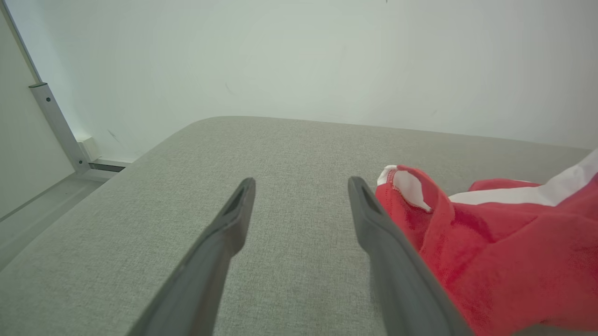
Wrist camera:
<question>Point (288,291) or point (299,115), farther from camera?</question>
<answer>Point (299,115).</answer>
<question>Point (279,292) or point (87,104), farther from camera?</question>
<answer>Point (87,104).</answer>
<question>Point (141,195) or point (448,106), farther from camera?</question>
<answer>Point (448,106).</answer>
